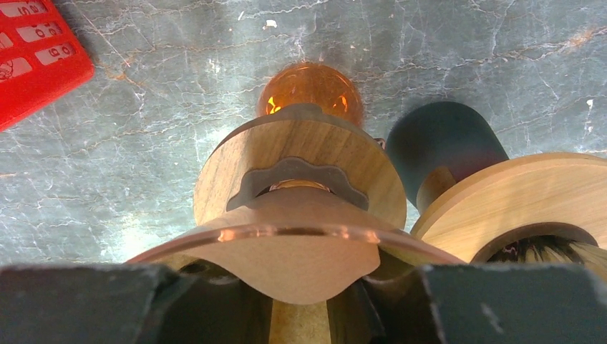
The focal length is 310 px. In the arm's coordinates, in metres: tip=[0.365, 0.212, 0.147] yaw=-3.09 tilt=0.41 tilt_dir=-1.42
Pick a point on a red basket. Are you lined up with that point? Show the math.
Red basket: at (45, 61)
Spot straight below the gripper: (305, 121)
Gap right in the image ≈ -0.166 m
Gap up in the image ≈ 0.059 m
Image right, in the arm's axes = (cos(yaw), sin(yaw)) = (cos(-3.09), sin(-3.09)) = (-0.999, -0.052)
Image up, in the arm's axes = (-sin(yaw), cos(yaw)) = (0.052, -0.999)
Move = gap right × image right + gap up × image up = -0.166 × (-0.999, -0.052) + 0.059 × (0.052, -0.999) = (0.169, -0.050) m
Goal = tip + move = (0.365, 0.212) + (0.169, -0.050) = (0.534, 0.162) m
Distance to move = √(0.169² + (-0.050)²) = 0.176 m
Lined up (within 0.02 m)? 0.176 ≥ 0.02, so no
